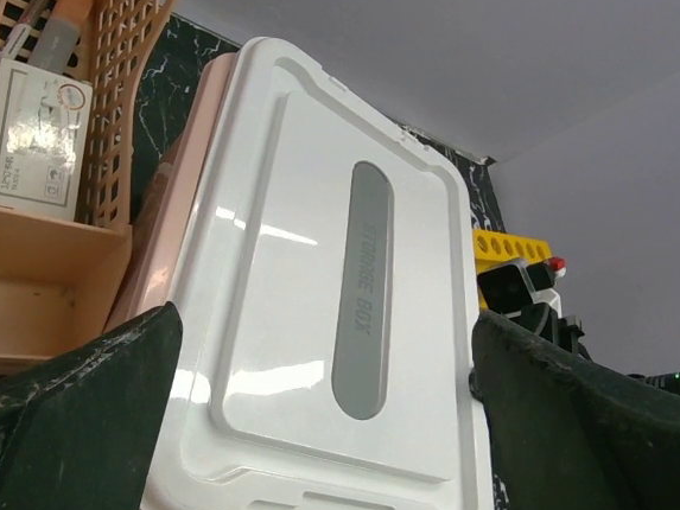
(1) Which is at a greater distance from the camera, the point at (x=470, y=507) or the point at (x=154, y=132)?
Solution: Of the point at (x=470, y=507) and the point at (x=154, y=132), the one farther from the camera is the point at (x=154, y=132).
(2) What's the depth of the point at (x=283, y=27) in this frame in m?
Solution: In this image, the depth of the point at (x=283, y=27) is roughly 0.592 metres.
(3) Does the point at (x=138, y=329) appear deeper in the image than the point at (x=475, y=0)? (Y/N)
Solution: N.
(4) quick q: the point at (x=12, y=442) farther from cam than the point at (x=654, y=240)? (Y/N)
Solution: N.
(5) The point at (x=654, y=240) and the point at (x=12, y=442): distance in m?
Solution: The distance separating the point at (x=654, y=240) and the point at (x=12, y=442) is roughly 0.857 metres.
